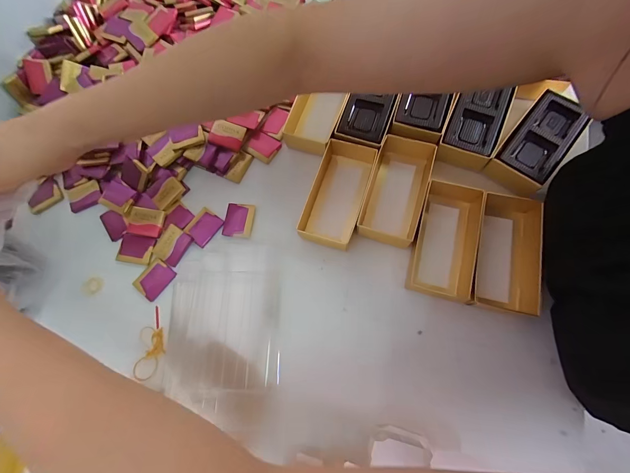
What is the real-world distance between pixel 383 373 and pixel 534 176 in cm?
25.5

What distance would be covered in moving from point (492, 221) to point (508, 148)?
0.079 metres

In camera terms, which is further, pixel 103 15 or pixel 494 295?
pixel 103 15

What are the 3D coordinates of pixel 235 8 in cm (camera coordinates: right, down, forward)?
(-11.2, -32.1, 41.4)

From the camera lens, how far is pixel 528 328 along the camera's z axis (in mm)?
287

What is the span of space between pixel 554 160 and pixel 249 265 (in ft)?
1.109

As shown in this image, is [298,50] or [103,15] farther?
[103,15]

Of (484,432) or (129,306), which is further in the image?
(129,306)

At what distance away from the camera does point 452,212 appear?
12.86 inches

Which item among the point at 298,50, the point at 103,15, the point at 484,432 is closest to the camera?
the point at 298,50

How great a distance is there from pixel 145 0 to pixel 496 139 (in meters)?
0.486

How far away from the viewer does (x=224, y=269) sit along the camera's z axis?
32.3cm

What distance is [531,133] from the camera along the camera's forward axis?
0.316 meters

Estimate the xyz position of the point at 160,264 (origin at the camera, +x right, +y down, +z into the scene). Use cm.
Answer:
(-17.4, 3.2, 33.0)

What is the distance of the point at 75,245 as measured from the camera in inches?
14.96

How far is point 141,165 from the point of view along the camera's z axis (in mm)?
342

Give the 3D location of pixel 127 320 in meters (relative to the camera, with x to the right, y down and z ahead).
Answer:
(-0.202, 0.091, 0.316)

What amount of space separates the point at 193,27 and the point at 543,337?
21.51 inches

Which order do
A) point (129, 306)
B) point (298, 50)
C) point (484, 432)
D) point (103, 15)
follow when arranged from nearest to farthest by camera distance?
point (298, 50)
point (484, 432)
point (129, 306)
point (103, 15)

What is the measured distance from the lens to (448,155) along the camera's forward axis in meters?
0.334

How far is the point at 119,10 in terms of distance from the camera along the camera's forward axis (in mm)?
409

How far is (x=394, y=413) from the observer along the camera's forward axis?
27.5 centimetres

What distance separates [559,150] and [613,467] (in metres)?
0.288
